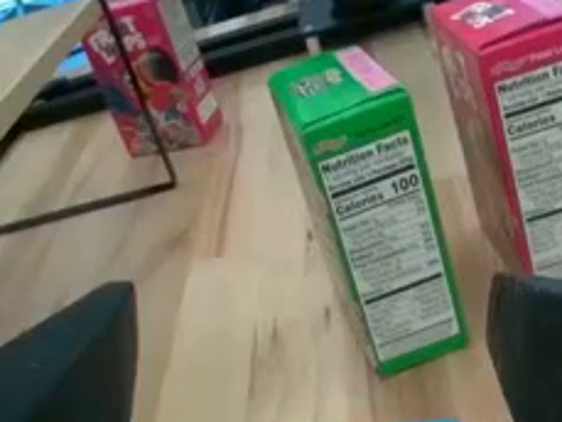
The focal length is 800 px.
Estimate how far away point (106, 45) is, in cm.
59.4
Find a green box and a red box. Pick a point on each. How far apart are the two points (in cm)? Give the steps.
Green box: pixel (344, 109), depth ≈ 29.7 cm
Red box: pixel (148, 8), depth ≈ 58.1 cm
Gap across the image ≈ 14.4 cm
Depth gap = 58.1 − 29.7 = 28.4 cm
Total distance = √(gap across the image² + depth gap²) = √(14.4² + 28.4²) = 31.8 cm
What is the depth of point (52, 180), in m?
0.666
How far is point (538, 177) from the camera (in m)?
0.326
